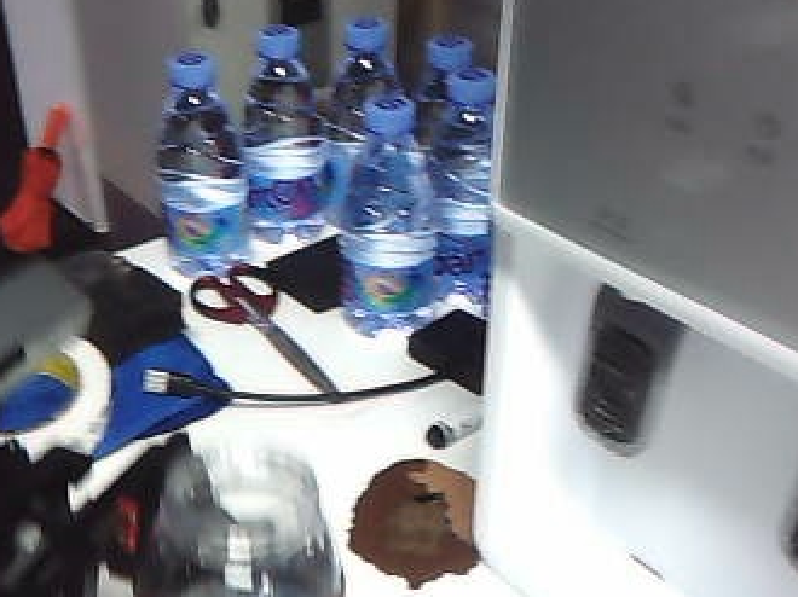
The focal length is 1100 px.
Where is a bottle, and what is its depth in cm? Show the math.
Position in the image: (390, 201)
Opposite edges: (386, 97), (386, 327)
Size in pixels = 327 - 97 = 230 px
True size ≈ 15.9 cm
Depth = focal length × true size / size in pixels = 1100 × 15.9 / 230 = 76.0 cm
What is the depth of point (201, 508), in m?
0.326
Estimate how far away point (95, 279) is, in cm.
74.9
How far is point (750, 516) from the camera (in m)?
0.474
